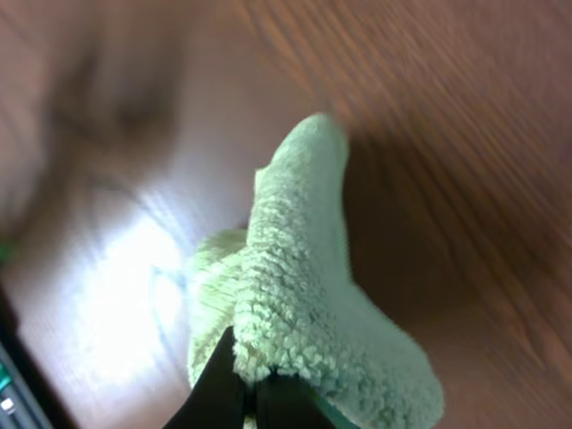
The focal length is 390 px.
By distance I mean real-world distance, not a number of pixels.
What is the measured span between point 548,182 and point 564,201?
0.062 feet

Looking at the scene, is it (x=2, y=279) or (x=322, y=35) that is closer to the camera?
(x=322, y=35)

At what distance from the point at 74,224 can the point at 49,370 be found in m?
0.152

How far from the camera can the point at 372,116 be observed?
0.347m

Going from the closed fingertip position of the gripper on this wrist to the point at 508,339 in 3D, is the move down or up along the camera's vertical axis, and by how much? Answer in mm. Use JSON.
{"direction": "down", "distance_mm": 67}

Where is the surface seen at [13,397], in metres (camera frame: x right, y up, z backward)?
(-0.268, -0.181, -0.353)

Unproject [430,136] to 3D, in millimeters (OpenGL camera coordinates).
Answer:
(122, 67, -343)

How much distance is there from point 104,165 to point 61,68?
114mm

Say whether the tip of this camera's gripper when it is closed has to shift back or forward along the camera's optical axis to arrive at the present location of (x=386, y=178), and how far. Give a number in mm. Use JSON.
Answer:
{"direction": "forward", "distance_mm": 251}

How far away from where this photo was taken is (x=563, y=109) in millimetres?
334

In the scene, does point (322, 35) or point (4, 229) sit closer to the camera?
point (322, 35)

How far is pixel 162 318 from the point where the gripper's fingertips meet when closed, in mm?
295

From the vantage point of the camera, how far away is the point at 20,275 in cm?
37.6

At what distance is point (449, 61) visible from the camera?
342mm

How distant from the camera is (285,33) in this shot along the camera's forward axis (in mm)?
355

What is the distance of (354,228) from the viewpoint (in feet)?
1.137

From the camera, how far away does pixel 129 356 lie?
1.193 ft

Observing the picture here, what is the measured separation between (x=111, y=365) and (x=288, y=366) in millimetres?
362

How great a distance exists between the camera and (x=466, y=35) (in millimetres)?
342

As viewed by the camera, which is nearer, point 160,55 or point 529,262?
point 529,262

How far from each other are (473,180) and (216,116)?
0.232m

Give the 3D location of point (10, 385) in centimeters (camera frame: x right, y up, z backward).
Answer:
(-27.2, -16.9, -35.3)

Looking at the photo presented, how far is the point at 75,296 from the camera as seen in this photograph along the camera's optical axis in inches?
14.57

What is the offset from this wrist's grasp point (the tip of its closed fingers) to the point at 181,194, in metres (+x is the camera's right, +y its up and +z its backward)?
(-0.090, 0.053, -0.267)

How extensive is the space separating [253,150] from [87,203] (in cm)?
17.6
